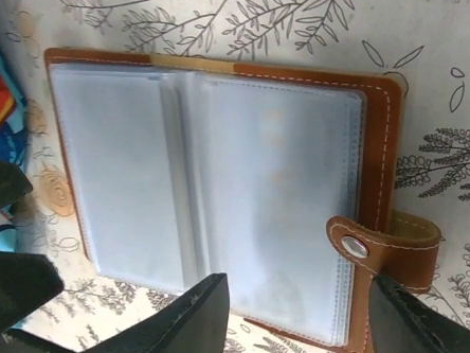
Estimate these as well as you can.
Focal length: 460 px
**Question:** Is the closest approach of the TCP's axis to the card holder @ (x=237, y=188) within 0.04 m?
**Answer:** yes

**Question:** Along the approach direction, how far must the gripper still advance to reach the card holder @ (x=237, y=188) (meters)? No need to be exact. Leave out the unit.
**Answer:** 0.04

